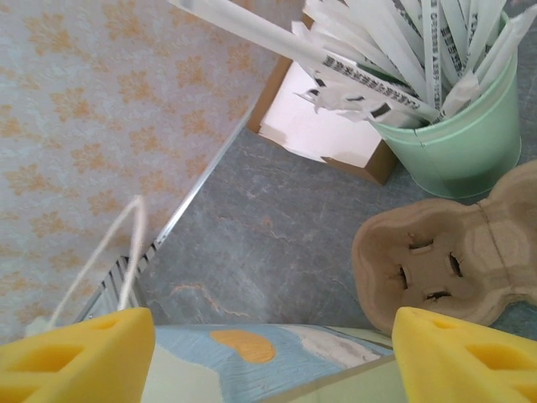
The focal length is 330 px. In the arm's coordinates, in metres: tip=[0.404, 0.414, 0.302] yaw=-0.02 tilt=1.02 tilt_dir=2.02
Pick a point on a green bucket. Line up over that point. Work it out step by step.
Green bucket: pixel (454, 134)
Going straight down, the gripper lands at: (453, 334)
Gap right in the image ≈ 0.048 m
Gap up in the image ≈ 0.122 m
Image right, in the arm's axes = (cos(yaw), sin(yaw)) = (cos(-0.02), sin(-0.02)) = (1.000, -0.020)
Image up, in the arm's axes = (-sin(yaw), cos(yaw)) = (0.020, 1.000)
Move = gap right × image right + gap up × image up = 0.048 × (1.000, -0.020) + 0.122 × (0.020, 1.000) = (0.050, 0.121) m
New position = tip + move = (0.404, 0.414) + (0.050, 0.121) = (0.454, 0.535) m
Distance to move = √(0.050² + 0.121²) = 0.131 m
Already lined up (within 0.02 m)? 0.131 ≥ 0.02, so no
